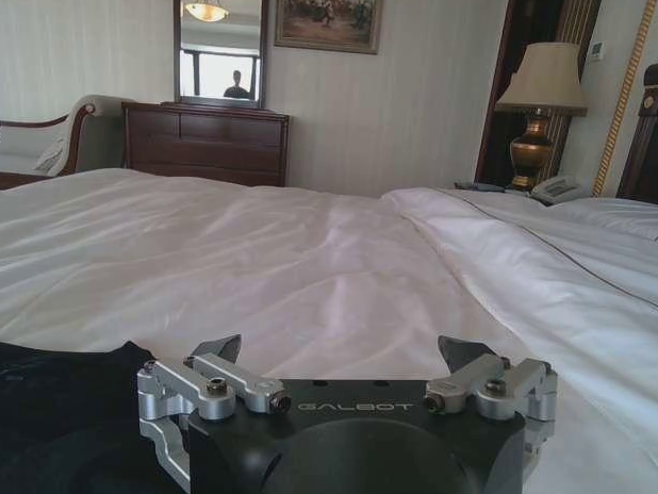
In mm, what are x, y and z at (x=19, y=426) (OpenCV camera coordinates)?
(-248, 144, 326)

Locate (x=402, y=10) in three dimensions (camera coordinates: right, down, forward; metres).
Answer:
(0.556, -1.787, 3.137)

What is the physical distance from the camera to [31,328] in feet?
1.536

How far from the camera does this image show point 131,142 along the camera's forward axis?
2901 mm

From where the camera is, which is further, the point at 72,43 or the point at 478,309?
the point at 72,43

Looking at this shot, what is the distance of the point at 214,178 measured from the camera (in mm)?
2987

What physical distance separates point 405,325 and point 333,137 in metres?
3.007

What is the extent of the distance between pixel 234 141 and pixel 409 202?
1.890m

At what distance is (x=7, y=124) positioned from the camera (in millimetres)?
3209

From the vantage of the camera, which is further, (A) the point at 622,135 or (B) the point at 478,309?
(A) the point at 622,135

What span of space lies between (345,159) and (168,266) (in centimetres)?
290.6

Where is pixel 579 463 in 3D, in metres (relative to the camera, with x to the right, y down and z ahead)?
(0.210, 0.182, 0.350)

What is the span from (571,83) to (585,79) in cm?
25.6

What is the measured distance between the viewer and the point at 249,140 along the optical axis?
114.88 inches

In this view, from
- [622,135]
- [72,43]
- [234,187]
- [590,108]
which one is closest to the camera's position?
[234,187]

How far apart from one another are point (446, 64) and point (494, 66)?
0.375m

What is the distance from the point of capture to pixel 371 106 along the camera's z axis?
10.954 ft

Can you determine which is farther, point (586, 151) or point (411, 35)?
point (411, 35)

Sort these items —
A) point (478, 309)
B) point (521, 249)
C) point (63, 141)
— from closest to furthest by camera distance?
1. point (478, 309)
2. point (521, 249)
3. point (63, 141)

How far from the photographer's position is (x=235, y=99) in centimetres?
326.0

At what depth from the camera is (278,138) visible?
2.922 m

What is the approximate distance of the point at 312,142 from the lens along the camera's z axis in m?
3.409

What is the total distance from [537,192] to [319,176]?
1.890 m
